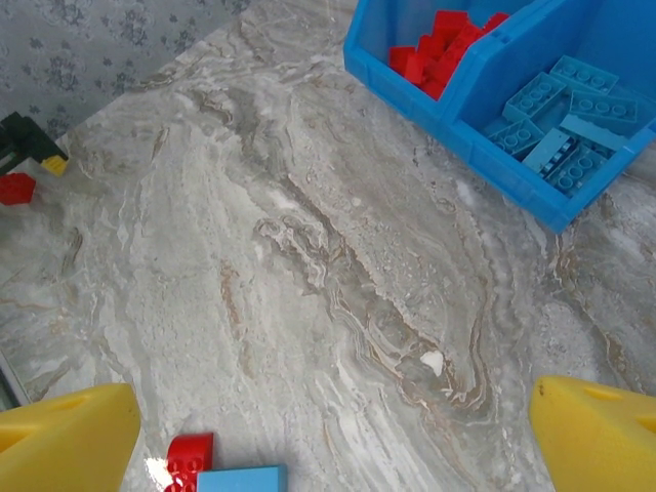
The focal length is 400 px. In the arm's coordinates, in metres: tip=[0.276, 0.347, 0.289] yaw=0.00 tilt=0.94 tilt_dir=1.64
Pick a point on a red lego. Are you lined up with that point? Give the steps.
Red lego: pixel (190, 451)
Going straight down, the gripper lands at: (367, 444)
Error right in the image ≈ -0.144 m
Error up in the image ≈ -0.004 m
Image right, in the arm's axes = (cos(yaw), sin(yaw)) = (cos(0.00), sin(0.00)) = (1.000, 0.000)
Image up, in the arm's axes = (-sin(yaw), cos(yaw)) = (0.000, 1.000)
Move = error right × image right + error up × image up = -0.144 × (1.000, 0.000) + (-0.004) × (0.000, 1.000) = (-0.144, -0.004) m
Target = tip + move = (0.276, 0.347) + (-0.144, -0.004) = (0.132, 0.343) m
Distance to move = √((-0.144)² + (-0.004)²) = 0.144 m
Lined up (within 0.02 m)? 0.144 ≥ 0.02, so no
